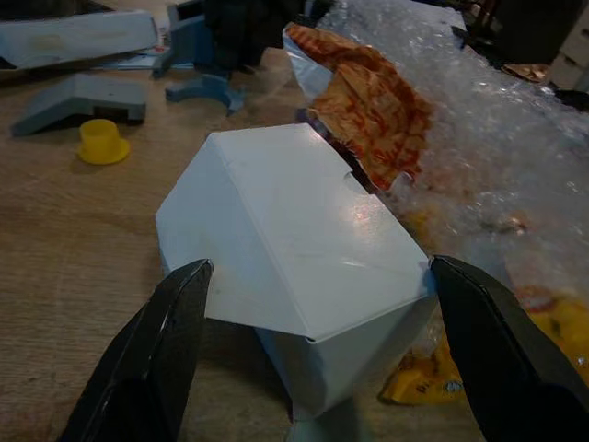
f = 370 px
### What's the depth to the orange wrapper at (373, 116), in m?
0.190

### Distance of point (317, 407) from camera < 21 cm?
Yes

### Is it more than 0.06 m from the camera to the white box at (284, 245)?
Yes

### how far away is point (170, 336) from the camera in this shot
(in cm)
7.6

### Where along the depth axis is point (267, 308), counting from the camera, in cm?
9.8

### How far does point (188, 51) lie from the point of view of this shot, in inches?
12.4

